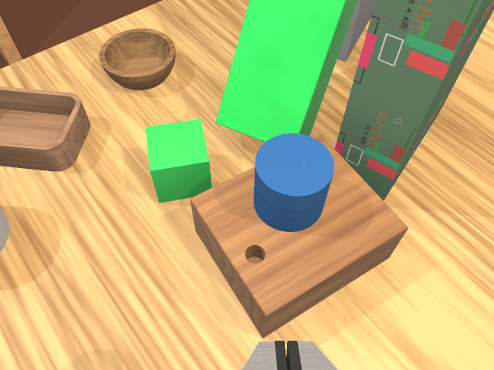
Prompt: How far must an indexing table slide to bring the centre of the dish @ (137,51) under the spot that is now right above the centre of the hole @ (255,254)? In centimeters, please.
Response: 19 cm

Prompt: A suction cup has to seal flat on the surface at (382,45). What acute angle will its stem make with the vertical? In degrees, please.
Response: 90 degrees

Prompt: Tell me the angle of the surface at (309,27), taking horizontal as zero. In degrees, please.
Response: 52 degrees

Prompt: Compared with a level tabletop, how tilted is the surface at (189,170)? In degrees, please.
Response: 90 degrees

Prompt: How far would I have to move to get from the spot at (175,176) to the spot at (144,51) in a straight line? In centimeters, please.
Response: 14 cm

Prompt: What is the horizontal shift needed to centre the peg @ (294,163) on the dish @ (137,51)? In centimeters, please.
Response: 17 cm

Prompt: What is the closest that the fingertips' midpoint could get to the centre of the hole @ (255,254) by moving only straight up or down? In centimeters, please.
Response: 7 cm

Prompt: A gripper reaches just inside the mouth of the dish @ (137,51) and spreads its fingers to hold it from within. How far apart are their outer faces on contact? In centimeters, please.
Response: 5 cm

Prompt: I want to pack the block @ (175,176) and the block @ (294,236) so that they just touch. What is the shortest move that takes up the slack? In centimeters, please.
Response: 2 cm

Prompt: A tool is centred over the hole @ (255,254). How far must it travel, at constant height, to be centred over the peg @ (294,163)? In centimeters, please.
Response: 4 cm

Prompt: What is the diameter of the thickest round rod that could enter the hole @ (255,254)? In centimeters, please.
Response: 1 cm

